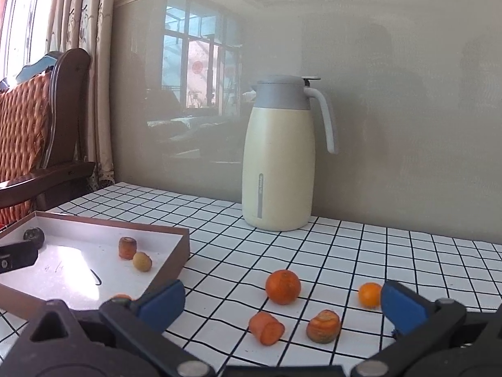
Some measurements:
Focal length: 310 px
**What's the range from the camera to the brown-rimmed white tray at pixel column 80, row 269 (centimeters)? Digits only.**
36

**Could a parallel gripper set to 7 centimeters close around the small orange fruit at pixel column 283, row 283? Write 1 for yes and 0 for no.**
1

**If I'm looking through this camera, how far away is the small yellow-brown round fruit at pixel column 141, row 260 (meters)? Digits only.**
0.37

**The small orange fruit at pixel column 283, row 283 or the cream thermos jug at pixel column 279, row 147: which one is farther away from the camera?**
cream thermos jug

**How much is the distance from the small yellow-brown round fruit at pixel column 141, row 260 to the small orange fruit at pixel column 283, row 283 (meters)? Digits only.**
0.19

